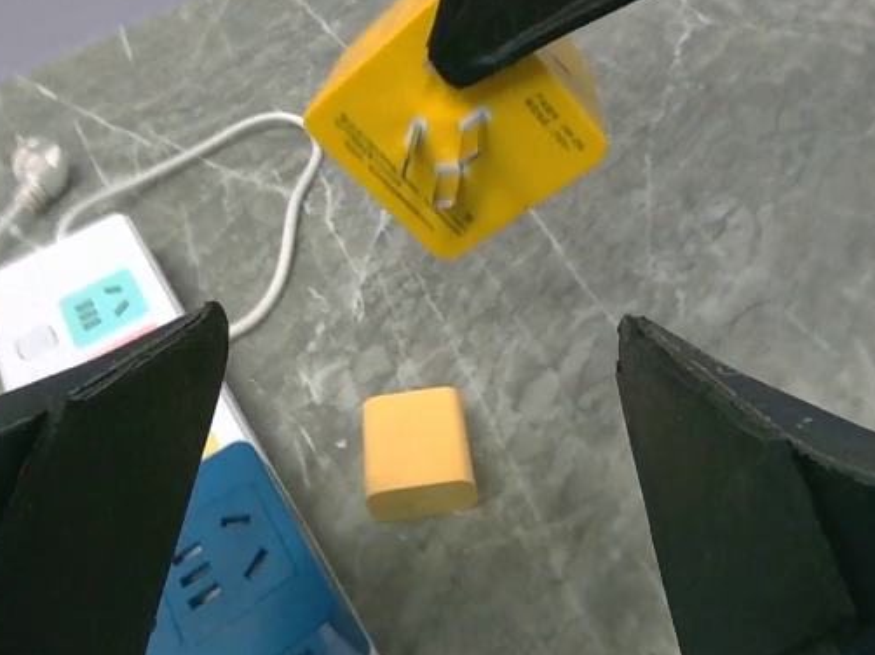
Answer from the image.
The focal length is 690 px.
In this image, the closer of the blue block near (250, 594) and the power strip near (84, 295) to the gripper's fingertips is the blue block.
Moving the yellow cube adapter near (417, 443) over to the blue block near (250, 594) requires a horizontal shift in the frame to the left.
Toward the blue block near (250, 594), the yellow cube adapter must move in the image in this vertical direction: down.
